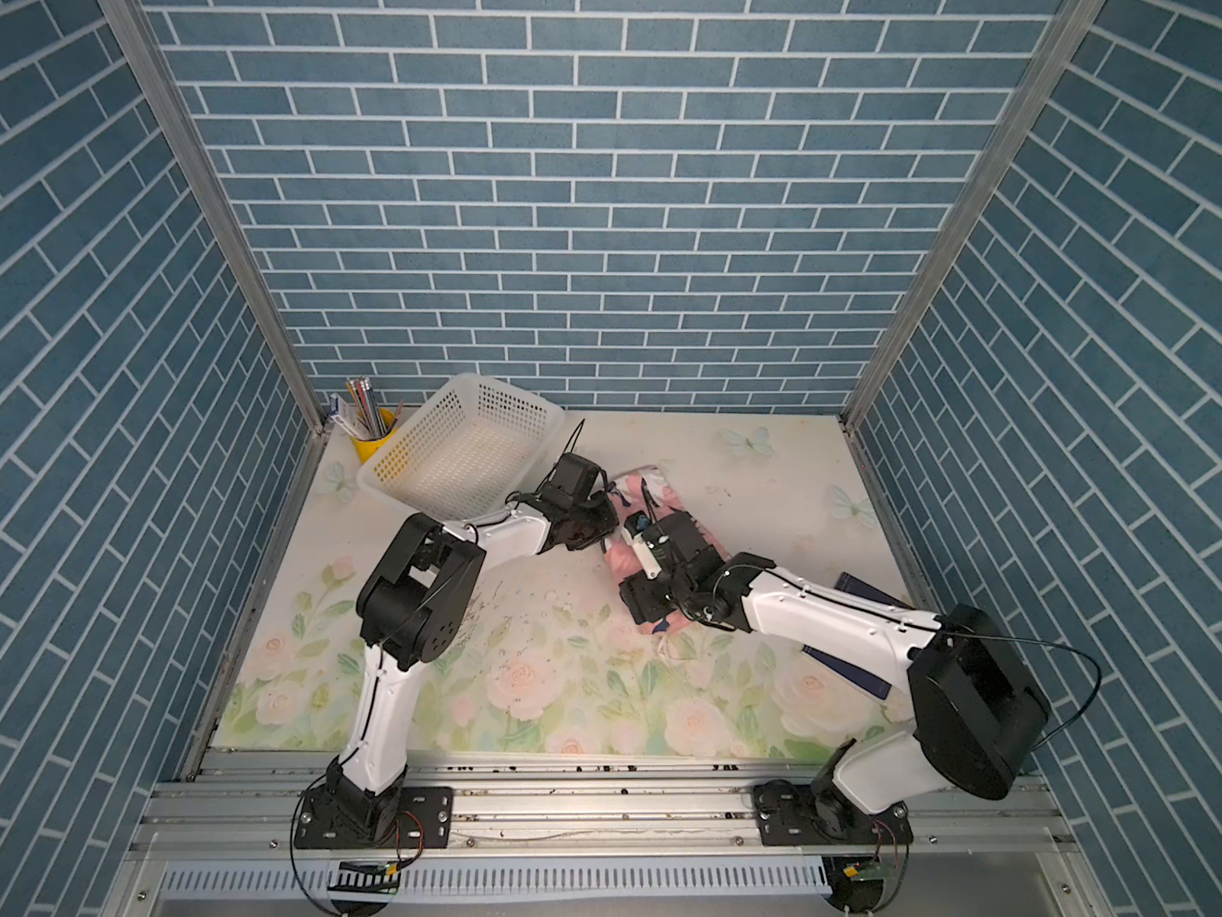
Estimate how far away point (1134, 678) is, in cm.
65.5
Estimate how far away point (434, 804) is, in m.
0.755
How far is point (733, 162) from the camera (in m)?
0.859
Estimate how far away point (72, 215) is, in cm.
64.0
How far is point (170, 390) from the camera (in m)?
0.806
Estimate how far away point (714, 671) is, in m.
0.884
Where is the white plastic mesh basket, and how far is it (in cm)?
(476, 450), 116.8 cm
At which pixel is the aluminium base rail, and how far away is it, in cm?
(678, 810), 76.6 cm
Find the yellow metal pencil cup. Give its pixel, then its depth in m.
(365, 452), 1.059 m
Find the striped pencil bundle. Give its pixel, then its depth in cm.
(376, 423), 107.0 cm
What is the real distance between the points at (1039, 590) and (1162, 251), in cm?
44.4
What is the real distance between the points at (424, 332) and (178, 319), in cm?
40.1
